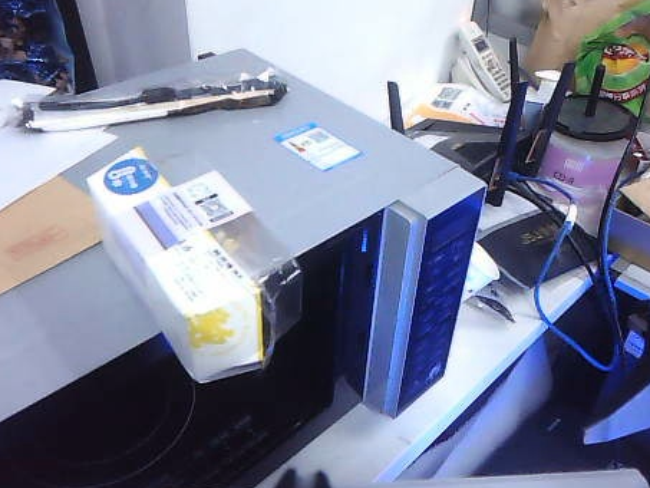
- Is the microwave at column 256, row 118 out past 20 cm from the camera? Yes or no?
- yes
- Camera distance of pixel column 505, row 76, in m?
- about 1.125 m
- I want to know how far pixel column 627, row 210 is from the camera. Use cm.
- about 84.9 cm
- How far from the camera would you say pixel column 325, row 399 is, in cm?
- about 60.2 cm
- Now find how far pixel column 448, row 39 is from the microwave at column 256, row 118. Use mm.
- about 684 mm
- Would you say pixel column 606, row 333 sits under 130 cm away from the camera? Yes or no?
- yes
